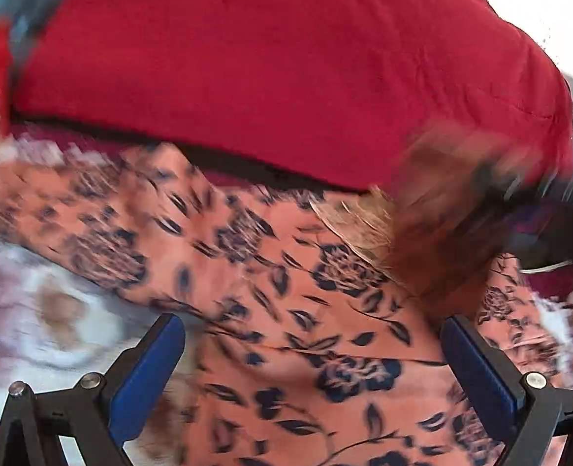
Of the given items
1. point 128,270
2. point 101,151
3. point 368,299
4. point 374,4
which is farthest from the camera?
point 374,4

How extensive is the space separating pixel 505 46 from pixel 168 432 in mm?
842

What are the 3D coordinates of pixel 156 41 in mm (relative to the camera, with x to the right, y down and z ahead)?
(-232, -325, 405)

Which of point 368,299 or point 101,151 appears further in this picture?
point 101,151

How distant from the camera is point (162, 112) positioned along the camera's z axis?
1.423 ft

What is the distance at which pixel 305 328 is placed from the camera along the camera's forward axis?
245 mm

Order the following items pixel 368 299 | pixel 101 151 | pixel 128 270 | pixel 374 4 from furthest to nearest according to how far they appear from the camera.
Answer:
pixel 374 4 > pixel 101 151 > pixel 368 299 > pixel 128 270

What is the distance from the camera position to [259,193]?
37.8 centimetres

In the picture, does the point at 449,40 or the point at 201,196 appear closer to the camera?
the point at 201,196

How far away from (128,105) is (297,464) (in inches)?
20.73

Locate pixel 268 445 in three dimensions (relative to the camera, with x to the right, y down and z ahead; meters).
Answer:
(-0.016, 0.142, 0.164)

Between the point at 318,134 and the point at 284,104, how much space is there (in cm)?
7.5

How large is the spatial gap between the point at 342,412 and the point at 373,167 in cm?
40.7

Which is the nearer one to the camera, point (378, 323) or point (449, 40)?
point (378, 323)

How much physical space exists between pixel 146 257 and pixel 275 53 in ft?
1.278

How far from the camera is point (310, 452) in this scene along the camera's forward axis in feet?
0.531

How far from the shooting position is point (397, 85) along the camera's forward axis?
462mm

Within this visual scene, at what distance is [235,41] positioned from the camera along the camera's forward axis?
424 mm

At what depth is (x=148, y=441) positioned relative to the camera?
14.5cm

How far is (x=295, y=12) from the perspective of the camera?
0.421 meters

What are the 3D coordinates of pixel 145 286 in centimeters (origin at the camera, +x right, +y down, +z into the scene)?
(-11.4, 4.3, 21.9)

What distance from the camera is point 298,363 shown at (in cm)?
20.9

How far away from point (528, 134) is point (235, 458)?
77.0 centimetres
